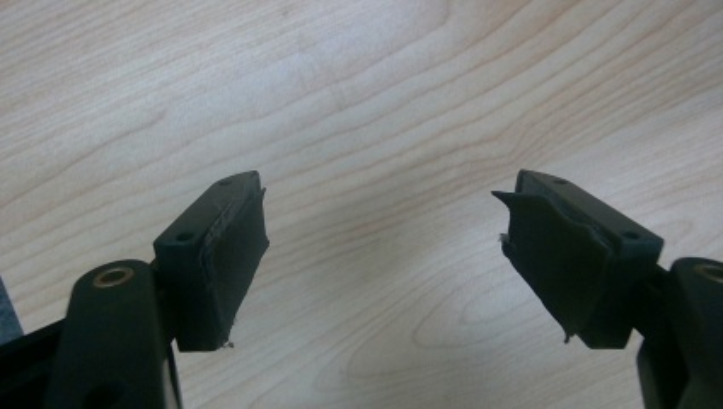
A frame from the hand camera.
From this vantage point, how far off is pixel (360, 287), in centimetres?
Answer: 15.5 centimetres
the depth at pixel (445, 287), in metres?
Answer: 0.155 metres
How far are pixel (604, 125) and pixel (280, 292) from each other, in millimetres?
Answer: 155 millimetres
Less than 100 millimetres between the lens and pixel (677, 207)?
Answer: nope
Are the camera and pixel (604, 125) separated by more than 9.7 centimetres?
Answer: yep
